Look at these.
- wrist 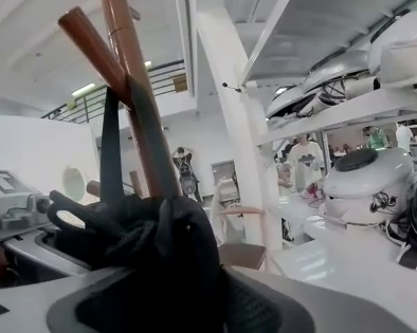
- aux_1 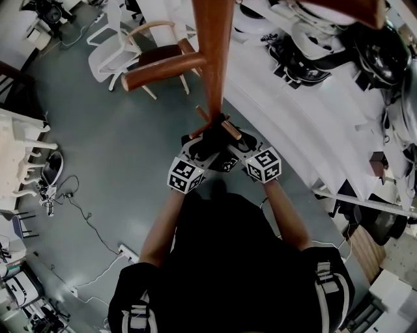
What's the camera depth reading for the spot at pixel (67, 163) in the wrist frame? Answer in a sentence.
That's 179 cm.
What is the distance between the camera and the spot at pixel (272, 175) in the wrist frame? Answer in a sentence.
Its depth is about 123 cm.
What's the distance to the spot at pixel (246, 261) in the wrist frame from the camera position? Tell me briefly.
Around 101 cm.
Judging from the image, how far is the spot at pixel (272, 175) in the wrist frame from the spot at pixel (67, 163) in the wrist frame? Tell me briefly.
259 cm
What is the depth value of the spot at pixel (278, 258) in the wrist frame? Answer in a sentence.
I'd estimate 115 cm.
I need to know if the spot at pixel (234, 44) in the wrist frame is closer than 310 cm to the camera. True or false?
true
